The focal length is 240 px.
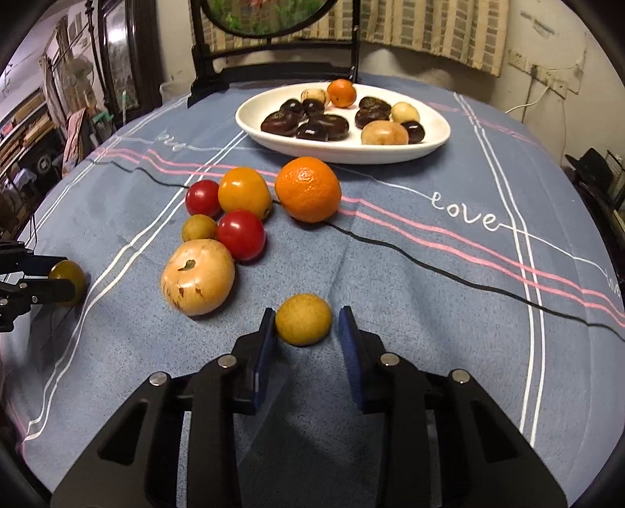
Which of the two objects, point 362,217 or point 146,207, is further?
point 146,207

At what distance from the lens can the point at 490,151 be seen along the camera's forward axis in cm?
22.5

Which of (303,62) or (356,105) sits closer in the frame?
(356,105)

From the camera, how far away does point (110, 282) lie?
5.41 inches

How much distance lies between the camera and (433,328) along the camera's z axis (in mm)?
113

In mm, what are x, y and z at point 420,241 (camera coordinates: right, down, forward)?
(75, -9, 151)

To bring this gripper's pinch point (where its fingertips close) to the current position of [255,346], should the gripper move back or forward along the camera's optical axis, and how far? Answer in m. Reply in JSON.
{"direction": "back", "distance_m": 0.041}

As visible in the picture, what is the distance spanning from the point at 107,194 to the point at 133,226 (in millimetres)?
110

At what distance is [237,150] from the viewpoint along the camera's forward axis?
23.8 centimetres

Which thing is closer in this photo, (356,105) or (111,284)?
(111,284)

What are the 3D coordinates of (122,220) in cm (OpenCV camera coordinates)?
(-18.2, -3.3, 17.9)

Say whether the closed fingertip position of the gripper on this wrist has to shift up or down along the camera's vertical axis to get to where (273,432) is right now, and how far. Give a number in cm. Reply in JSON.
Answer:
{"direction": "down", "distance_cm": 4.2}

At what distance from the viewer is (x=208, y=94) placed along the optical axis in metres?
0.429

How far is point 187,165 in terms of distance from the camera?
9.08 inches

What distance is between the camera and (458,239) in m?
0.150

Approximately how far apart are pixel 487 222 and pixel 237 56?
1.350 metres

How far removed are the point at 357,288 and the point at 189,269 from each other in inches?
3.63

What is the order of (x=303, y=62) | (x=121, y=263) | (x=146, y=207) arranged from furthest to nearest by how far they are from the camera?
(x=303, y=62), (x=146, y=207), (x=121, y=263)

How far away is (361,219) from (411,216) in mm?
40

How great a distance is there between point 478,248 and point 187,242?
19.6cm

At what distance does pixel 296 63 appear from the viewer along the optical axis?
14.09 inches

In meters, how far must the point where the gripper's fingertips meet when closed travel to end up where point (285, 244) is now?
0.054

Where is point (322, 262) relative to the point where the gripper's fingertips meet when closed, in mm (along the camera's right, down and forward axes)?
(7, -32, 17)

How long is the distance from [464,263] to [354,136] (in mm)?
178

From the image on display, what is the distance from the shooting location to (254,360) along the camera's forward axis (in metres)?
0.079

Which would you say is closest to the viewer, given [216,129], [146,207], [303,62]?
[146,207]

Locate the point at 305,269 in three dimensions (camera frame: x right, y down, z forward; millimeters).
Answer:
(-2, 8, 144)
